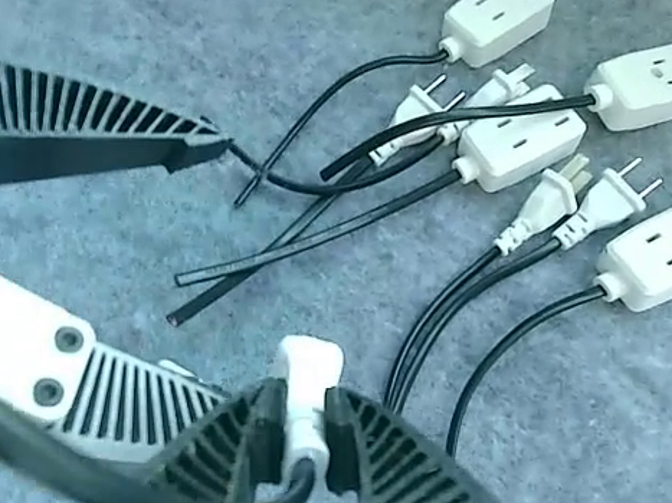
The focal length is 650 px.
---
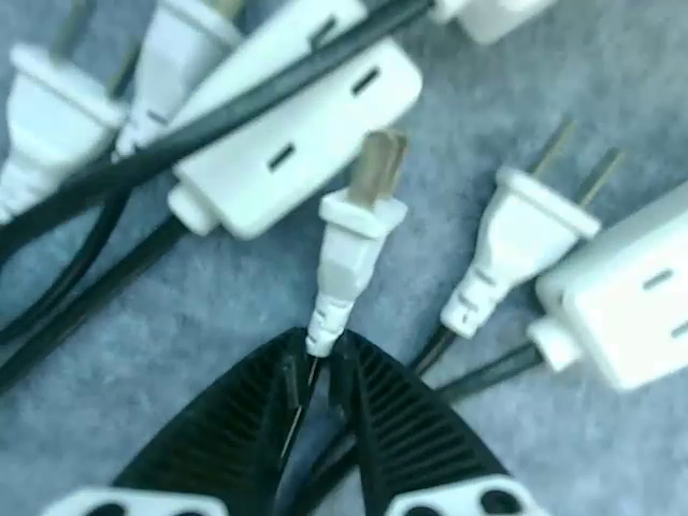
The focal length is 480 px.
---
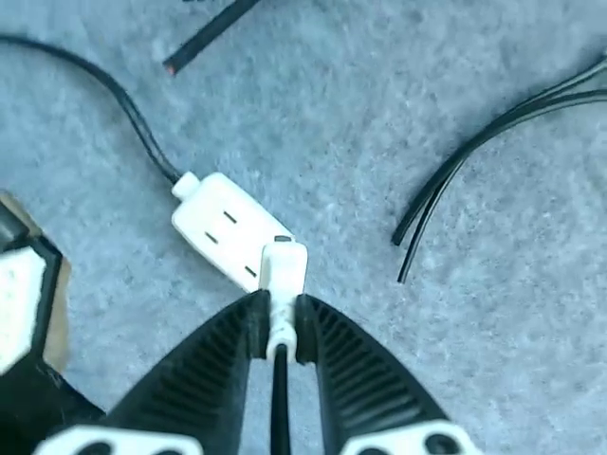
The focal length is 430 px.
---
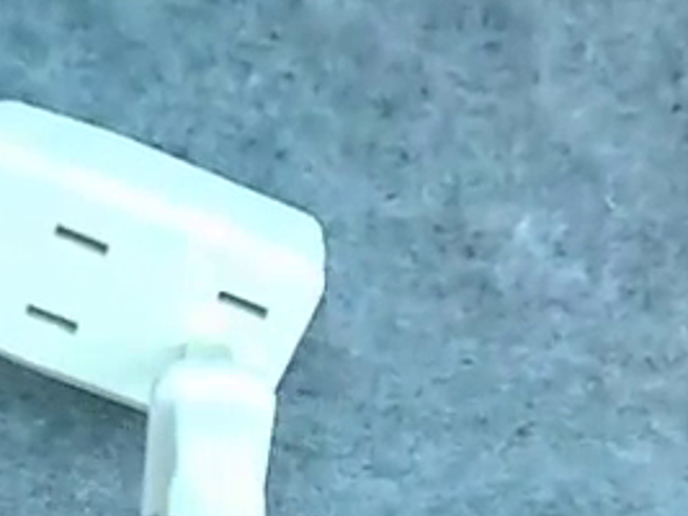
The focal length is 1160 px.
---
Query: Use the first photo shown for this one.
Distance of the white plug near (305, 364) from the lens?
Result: Depth: 13.8 cm.
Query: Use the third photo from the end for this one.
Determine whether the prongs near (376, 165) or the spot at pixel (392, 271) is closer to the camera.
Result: Should be the prongs near (376, 165).
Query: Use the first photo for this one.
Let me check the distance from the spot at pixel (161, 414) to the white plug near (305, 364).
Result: roughly 3.2 cm
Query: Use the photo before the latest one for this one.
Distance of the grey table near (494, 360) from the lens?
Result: Depth: 21.9 cm.
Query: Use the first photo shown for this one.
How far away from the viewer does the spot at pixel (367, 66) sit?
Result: 30.8 cm or so.
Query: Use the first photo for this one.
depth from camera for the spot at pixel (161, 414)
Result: Approximately 13.6 cm.
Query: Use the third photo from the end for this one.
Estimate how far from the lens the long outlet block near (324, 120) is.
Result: Roughly 10.0 cm from the viewpoint.
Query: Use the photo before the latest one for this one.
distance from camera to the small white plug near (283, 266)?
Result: The camera is 13.4 cm from the small white plug near (283, 266).
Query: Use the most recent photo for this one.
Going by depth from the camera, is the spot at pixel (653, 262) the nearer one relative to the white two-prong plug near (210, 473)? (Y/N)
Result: N.
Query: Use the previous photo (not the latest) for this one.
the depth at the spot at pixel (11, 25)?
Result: The spot at pixel (11, 25) sits about 17.4 cm away.
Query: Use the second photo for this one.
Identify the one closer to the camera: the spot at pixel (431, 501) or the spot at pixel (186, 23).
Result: Pretty sure it's the spot at pixel (431, 501).
